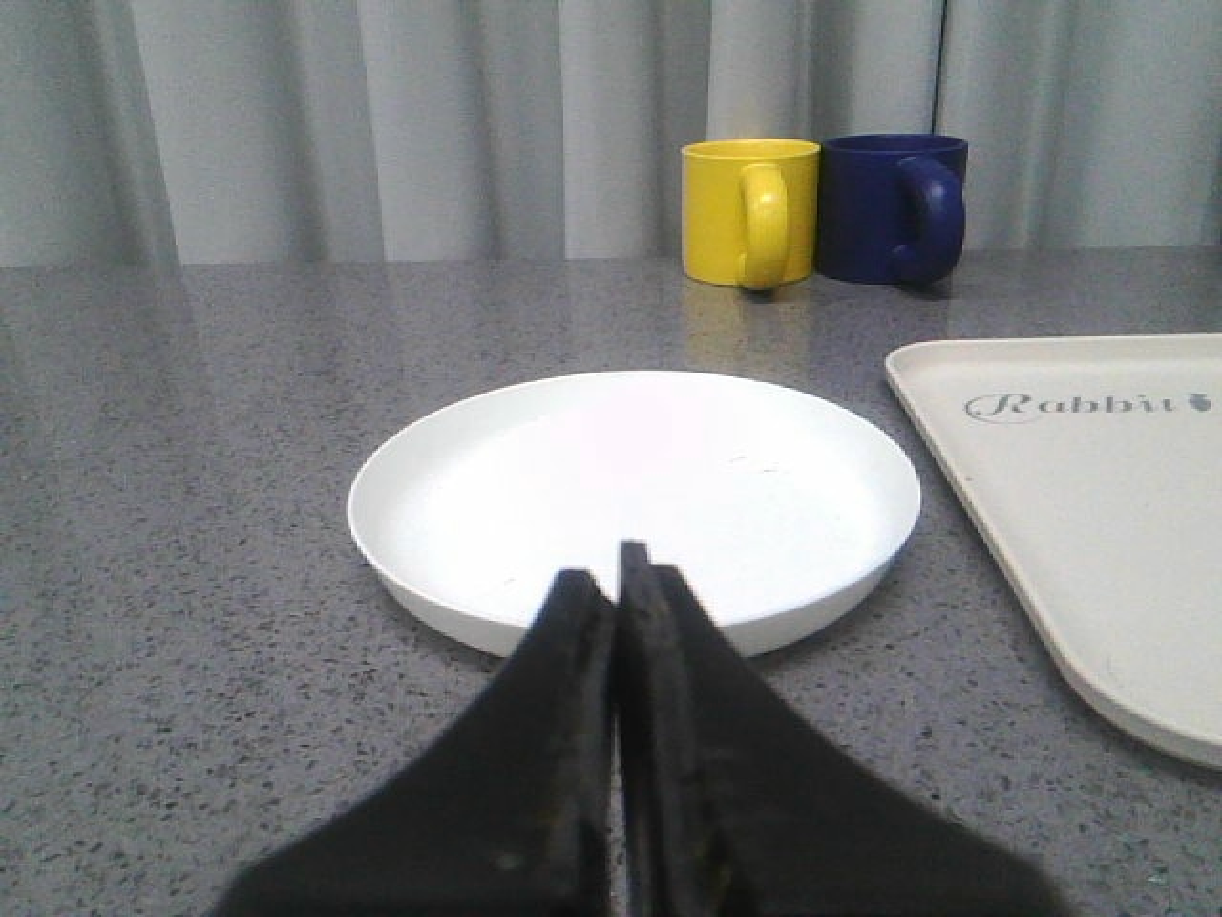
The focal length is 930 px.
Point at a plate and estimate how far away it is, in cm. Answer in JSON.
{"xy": [631, 501], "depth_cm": 33.6}
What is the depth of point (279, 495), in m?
0.35
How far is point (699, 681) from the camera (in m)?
0.09
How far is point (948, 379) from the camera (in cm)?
42.7
